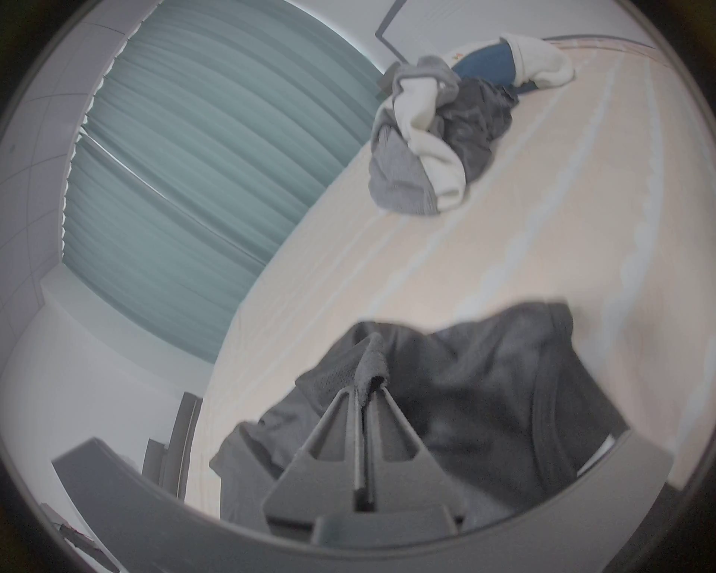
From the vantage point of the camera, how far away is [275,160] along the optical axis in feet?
3.71

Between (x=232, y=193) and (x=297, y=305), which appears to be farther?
(x=232, y=193)

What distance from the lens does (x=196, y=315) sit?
5.309 ft

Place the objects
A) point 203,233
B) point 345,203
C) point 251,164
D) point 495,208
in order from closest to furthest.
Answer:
point 495,208, point 345,203, point 251,164, point 203,233

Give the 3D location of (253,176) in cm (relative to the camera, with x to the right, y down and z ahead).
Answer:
(-73.7, -78.3, 115.3)

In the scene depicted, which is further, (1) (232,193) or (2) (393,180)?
(1) (232,193)

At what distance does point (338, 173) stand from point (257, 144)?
61.7 cm

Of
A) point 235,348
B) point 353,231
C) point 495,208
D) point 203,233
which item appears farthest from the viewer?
point 203,233

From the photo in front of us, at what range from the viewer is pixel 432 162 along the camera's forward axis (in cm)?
17.3

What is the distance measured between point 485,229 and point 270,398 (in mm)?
348

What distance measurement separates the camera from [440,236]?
6.93 inches

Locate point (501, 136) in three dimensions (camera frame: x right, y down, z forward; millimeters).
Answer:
(187, -195, 173)

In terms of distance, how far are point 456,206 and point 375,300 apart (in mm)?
130

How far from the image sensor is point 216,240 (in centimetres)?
131.5

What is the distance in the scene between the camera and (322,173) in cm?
125.8

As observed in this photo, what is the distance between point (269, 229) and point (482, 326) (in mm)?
1562

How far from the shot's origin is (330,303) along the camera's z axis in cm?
26.9

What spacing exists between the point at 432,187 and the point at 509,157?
98 millimetres

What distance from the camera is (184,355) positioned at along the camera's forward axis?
1759 millimetres

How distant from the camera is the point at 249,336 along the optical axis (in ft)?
1.84

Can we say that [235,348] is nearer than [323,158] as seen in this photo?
Yes

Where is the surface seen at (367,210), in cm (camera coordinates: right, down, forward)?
(2.0, -14.4, 35.0)

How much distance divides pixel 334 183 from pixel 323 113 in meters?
0.66
